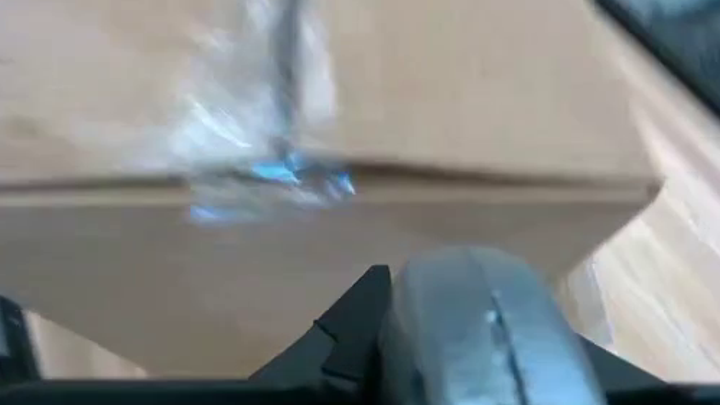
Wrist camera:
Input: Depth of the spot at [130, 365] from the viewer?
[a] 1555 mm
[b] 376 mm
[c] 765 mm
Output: [b] 376 mm
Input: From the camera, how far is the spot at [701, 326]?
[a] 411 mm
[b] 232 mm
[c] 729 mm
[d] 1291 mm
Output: [a] 411 mm
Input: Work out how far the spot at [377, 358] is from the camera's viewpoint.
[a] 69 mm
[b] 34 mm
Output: [a] 69 mm
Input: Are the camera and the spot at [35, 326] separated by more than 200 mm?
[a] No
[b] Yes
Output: [b] Yes
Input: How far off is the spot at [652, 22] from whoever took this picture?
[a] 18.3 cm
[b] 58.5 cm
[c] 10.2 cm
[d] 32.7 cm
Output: [b] 58.5 cm
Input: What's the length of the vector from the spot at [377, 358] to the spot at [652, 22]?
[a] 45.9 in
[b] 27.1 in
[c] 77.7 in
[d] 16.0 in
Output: [b] 27.1 in
